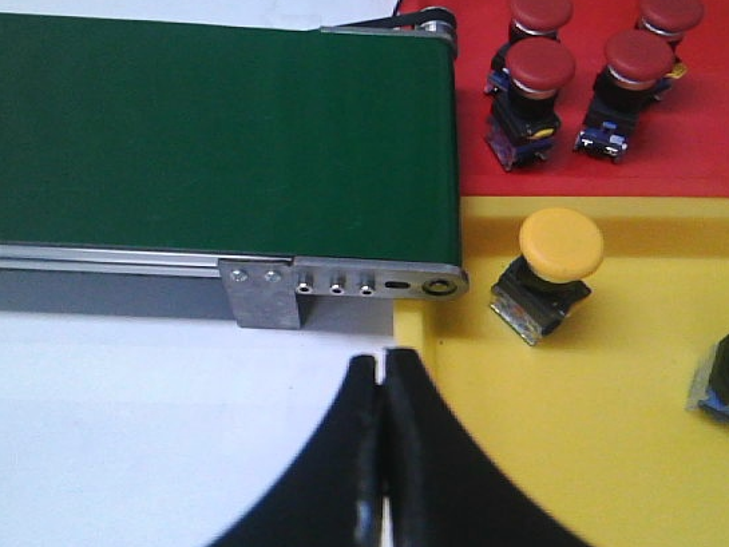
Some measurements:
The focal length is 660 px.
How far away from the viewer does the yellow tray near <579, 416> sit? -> about 32.7cm
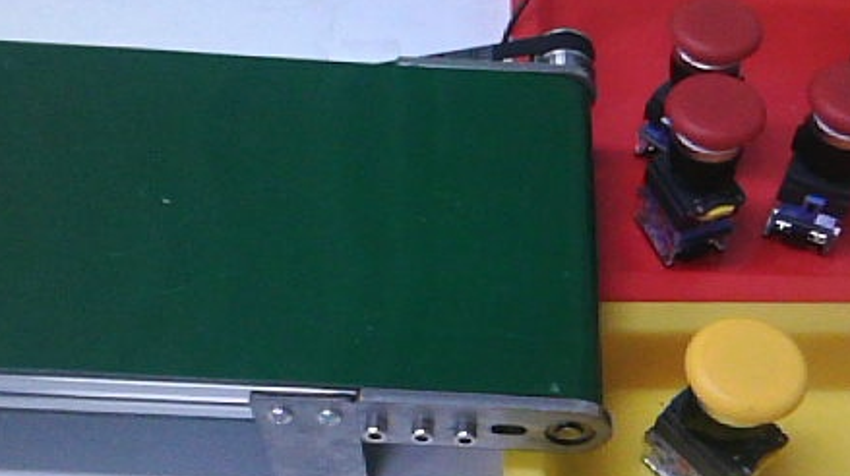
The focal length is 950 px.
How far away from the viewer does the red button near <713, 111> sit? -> about 35.8cm
